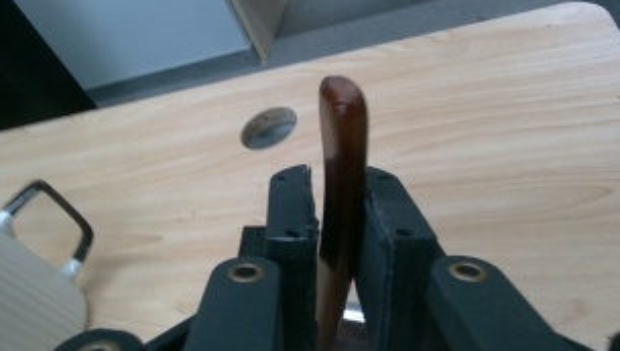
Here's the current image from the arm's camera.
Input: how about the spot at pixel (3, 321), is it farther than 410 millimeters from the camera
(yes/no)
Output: No.
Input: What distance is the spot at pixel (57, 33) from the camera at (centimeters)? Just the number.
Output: 160.5
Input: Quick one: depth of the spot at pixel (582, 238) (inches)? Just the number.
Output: 8.5
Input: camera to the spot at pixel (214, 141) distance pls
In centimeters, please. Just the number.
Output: 37.3
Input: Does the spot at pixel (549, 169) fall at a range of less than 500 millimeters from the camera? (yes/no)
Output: Yes.
